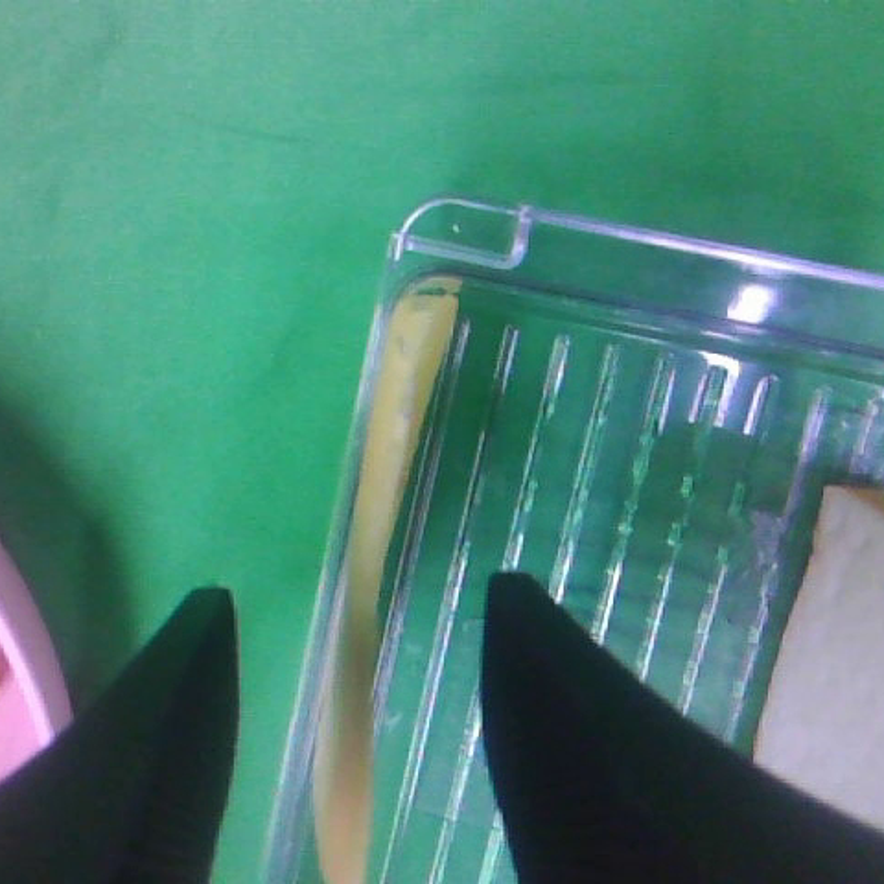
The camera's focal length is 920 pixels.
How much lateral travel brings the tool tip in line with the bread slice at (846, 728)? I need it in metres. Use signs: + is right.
0.093
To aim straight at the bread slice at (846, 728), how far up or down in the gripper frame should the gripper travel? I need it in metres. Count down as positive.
0.044
